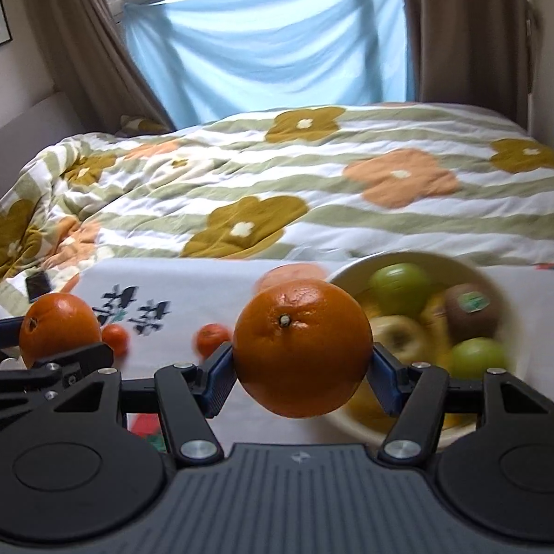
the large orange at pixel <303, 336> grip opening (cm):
5.0
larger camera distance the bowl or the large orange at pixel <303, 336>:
bowl
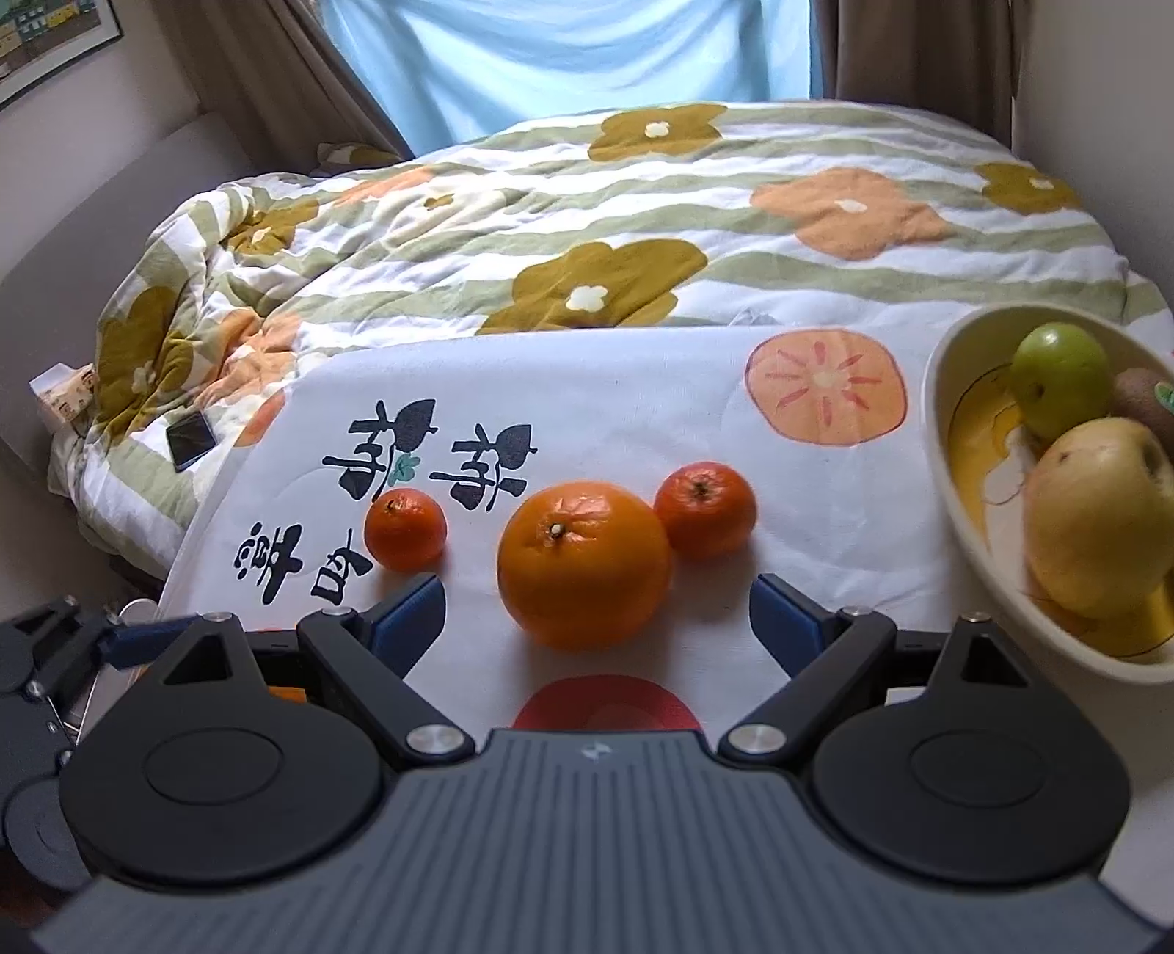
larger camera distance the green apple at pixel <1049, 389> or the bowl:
bowl
